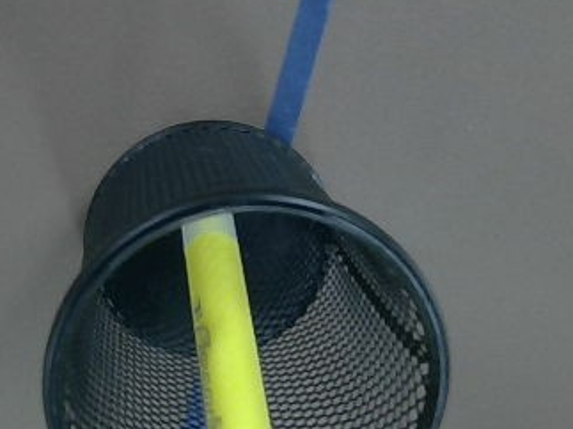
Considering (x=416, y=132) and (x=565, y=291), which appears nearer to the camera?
(x=416, y=132)

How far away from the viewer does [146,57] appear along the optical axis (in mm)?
251

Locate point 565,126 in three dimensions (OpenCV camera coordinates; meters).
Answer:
(0.092, -0.029, 0.283)

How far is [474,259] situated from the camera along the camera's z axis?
11.48 inches

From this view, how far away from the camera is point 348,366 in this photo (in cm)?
23.9

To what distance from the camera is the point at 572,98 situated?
0.919 feet

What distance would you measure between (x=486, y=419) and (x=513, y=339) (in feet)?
0.11

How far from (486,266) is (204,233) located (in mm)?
115

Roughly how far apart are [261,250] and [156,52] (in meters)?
0.07

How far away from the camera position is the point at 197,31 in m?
0.25

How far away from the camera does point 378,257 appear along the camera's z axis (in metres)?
0.20

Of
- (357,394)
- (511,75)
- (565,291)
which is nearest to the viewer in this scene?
(357,394)

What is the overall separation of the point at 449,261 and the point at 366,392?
3.18 inches

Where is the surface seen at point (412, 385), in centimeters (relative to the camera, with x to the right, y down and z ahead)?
(3.0, 4.1, 20.3)

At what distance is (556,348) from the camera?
308 millimetres

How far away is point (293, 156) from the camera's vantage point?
259mm

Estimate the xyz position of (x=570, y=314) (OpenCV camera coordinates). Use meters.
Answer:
(0.099, 0.035, 0.305)

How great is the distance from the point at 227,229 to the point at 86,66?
71 mm

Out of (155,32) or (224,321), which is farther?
(155,32)

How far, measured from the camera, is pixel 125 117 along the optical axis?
0.26 m

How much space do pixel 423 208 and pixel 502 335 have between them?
0.06 meters

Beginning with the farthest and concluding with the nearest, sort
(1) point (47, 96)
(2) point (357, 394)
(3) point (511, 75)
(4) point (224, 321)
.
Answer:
(3) point (511, 75) > (1) point (47, 96) > (2) point (357, 394) > (4) point (224, 321)
